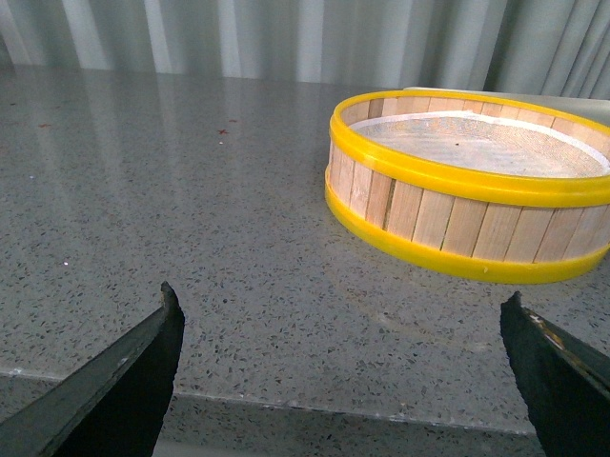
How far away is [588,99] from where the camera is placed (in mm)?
683

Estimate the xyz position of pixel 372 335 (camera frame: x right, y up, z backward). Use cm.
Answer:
(3.4, -5.1, -18.9)

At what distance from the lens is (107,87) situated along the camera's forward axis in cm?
66.8

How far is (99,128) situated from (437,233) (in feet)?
1.376

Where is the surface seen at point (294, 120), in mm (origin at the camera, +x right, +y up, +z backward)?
(-14, 155, -520)

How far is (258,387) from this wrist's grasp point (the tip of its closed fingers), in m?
0.080

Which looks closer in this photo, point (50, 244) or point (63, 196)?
point (50, 244)

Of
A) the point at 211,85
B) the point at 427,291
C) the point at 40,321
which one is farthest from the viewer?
the point at 211,85

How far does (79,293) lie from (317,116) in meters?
0.417

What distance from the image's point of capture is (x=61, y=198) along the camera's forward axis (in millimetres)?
299

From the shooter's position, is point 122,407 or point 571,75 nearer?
point 122,407

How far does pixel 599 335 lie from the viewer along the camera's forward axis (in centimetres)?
19.7

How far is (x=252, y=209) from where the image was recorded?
29.5cm

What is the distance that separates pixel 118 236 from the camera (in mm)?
255

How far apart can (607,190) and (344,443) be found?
0.618 ft

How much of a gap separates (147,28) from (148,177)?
54.2cm

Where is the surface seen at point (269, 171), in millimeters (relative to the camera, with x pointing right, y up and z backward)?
(-34, 59, -362)

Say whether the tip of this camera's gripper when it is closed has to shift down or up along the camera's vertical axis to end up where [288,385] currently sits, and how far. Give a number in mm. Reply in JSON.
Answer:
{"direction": "down", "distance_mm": 44}

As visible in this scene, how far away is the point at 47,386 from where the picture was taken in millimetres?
164

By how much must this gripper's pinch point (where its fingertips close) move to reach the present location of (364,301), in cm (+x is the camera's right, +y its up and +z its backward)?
(2.4, -1.6, -10.9)

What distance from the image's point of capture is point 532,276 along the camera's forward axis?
226mm

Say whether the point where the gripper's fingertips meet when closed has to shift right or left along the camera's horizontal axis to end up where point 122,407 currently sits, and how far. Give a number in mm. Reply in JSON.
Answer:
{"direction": "left", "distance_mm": 43}

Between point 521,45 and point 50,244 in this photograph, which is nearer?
point 50,244

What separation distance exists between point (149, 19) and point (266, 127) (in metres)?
0.419

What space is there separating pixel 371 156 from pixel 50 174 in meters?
0.288

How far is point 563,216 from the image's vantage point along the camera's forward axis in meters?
0.207

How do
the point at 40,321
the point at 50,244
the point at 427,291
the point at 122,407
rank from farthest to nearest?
the point at 50,244 → the point at 427,291 → the point at 40,321 → the point at 122,407
